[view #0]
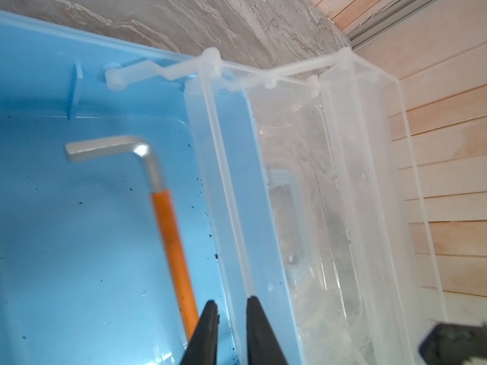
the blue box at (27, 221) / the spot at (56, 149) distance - 1.7 inches
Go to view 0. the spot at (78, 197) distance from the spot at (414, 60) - 26.7 inches
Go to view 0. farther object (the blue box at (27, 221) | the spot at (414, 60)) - the spot at (414, 60)
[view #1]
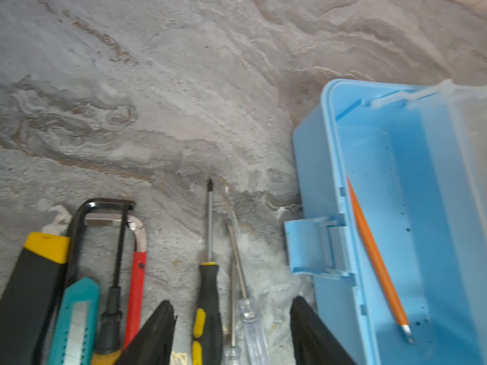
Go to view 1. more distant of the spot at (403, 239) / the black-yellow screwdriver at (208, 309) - the spot at (403, 239)
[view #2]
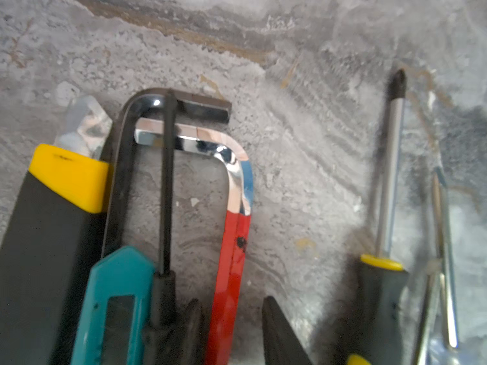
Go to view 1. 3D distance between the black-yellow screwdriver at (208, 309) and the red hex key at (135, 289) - 2.5 inches
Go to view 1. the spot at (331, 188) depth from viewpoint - 7.2 inches
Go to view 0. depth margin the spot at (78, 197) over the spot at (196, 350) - 2.8 inches
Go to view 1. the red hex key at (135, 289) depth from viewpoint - 6.9 inches
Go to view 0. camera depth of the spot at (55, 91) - 4.6 inches
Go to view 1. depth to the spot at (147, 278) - 7.4 inches
